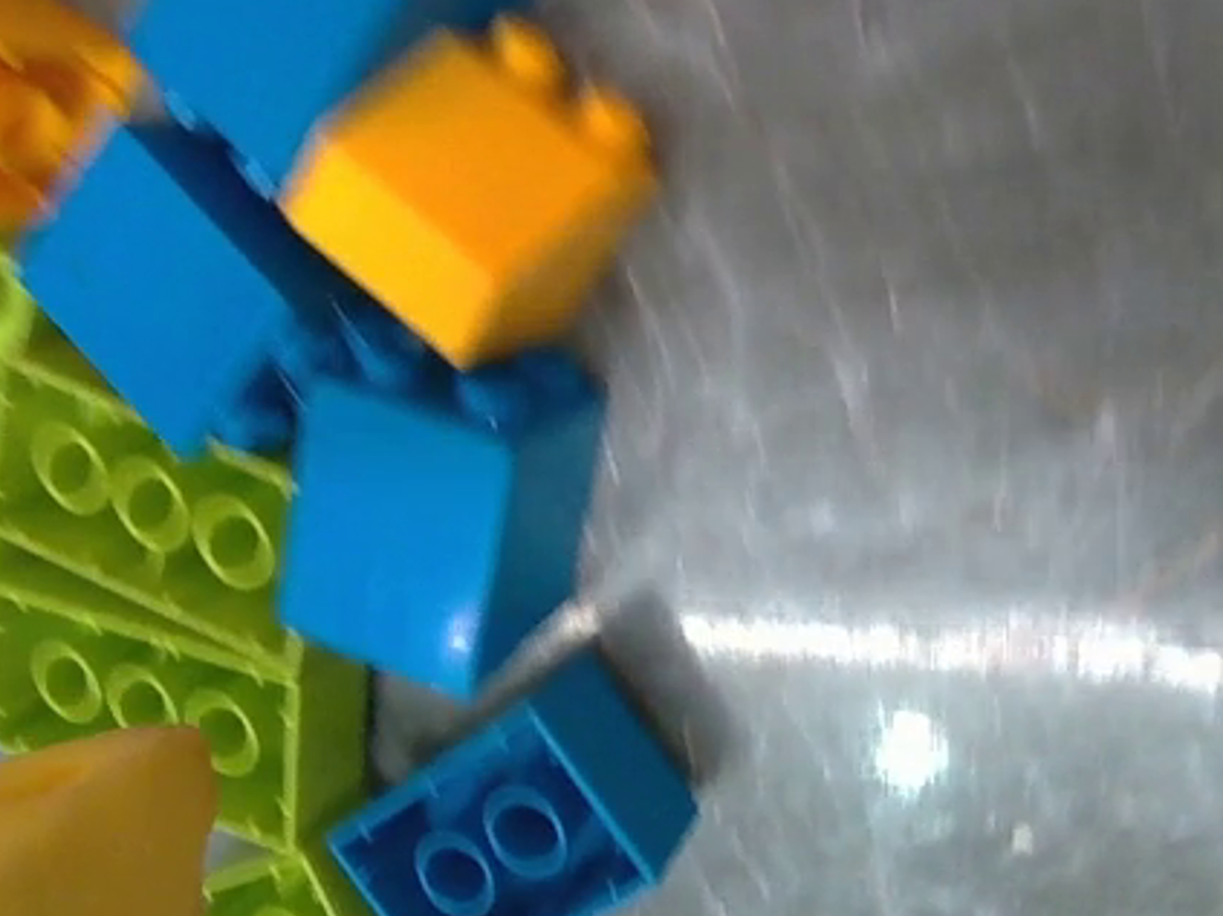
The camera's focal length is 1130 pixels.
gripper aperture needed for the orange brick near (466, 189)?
4cm

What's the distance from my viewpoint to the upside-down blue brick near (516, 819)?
17cm

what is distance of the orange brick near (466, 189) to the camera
15cm

